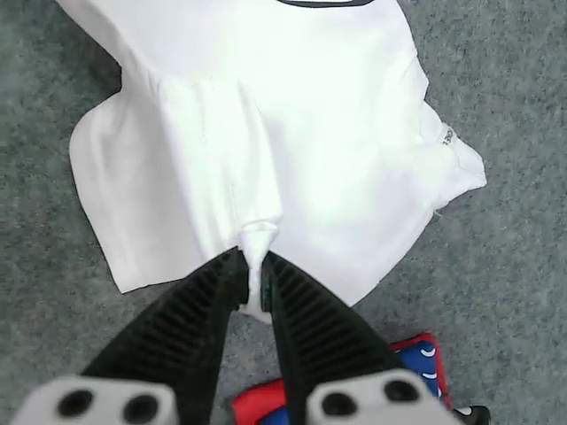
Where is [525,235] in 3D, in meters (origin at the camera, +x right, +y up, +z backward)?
(0.178, -0.020, -0.292)

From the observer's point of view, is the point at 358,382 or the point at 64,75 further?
the point at 64,75

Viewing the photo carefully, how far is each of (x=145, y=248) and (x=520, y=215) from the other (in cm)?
25.4

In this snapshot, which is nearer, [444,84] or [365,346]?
[365,346]

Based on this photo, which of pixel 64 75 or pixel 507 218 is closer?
pixel 64 75

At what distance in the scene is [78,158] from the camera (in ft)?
0.721

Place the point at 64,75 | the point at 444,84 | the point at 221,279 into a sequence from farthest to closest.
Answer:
1. the point at 444,84
2. the point at 64,75
3. the point at 221,279

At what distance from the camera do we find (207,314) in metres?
0.100

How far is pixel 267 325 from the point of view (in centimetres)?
26.6

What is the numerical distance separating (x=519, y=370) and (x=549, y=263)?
0.090 metres

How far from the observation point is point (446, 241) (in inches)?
10.98

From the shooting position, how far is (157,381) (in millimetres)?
81

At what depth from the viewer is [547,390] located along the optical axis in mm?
331

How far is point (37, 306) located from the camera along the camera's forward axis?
0.237m

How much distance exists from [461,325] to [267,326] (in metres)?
0.146

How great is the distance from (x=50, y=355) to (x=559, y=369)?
380 millimetres

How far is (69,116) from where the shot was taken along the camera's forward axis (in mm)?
217

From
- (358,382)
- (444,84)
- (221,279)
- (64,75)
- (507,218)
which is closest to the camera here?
(358,382)

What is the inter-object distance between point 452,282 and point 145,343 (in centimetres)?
25.1

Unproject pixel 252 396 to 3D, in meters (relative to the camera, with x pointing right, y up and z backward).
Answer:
(-0.017, -0.124, -0.266)

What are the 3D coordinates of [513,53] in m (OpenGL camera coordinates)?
(0.148, 0.098, -0.255)

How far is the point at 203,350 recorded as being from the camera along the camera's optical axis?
0.299 feet

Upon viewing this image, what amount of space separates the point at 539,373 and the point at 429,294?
13.2cm
